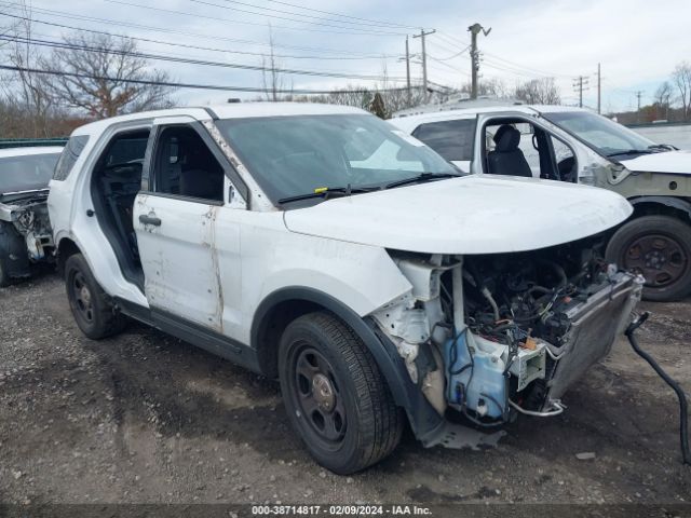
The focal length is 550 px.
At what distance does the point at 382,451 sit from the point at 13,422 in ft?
8.88

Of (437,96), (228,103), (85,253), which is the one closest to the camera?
(228,103)

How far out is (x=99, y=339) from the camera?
5.25 metres

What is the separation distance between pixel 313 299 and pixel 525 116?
4312mm

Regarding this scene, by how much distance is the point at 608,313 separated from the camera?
3.03 metres

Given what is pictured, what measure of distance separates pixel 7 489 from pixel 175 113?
2.54m

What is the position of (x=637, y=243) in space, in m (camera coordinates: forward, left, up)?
(5.55, -2.94, 0.16)

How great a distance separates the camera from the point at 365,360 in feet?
8.88

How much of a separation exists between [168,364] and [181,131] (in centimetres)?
196

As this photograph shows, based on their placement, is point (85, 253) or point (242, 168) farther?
point (85, 253)

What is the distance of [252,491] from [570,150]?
15.8ft

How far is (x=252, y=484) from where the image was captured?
3.00 m

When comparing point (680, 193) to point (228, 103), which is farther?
point (680, 193)

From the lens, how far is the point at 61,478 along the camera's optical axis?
3.19m

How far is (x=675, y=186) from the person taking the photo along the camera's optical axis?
535 cm

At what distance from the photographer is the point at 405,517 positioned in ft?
8.74

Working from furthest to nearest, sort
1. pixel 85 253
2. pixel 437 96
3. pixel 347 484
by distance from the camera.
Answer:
pixel 437 96 → pixel 85 253 → pixel 347 484

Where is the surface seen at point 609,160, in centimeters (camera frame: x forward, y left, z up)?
(567, -271, 101)

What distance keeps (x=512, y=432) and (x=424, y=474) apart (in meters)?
0.68

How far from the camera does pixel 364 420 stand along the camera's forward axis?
270cm

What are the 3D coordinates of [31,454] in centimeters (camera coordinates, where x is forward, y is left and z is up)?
(344, 195, -122)

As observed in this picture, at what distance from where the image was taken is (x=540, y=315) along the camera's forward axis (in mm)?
2637
